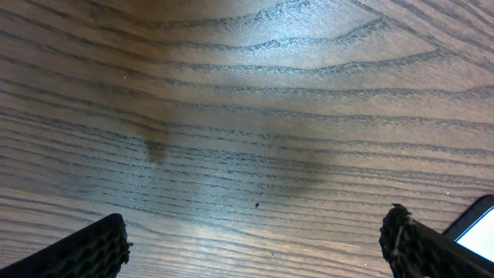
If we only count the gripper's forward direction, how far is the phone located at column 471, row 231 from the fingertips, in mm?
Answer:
I'd say 48 mm.
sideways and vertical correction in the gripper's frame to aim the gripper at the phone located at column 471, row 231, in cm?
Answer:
Shift 14.5 cm to the right and 5.2 cm down.
